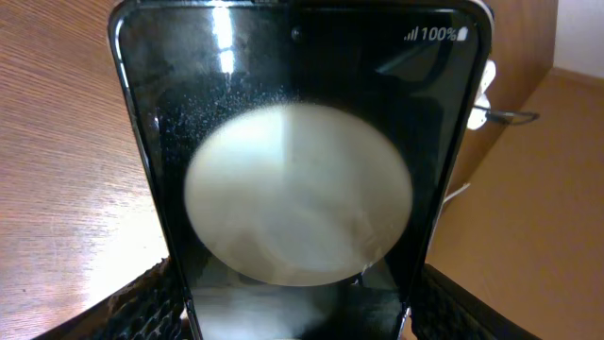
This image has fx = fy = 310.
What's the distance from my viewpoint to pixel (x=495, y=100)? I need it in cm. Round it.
66 centimetres.
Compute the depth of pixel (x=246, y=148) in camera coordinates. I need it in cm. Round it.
7 centimetres.
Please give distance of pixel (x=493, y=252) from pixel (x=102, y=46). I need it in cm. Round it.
90 centimetres.
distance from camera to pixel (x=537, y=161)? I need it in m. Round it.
0.77 metres.
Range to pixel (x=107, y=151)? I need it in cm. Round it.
23 centimetres.
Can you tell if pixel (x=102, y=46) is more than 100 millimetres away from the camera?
Yes.
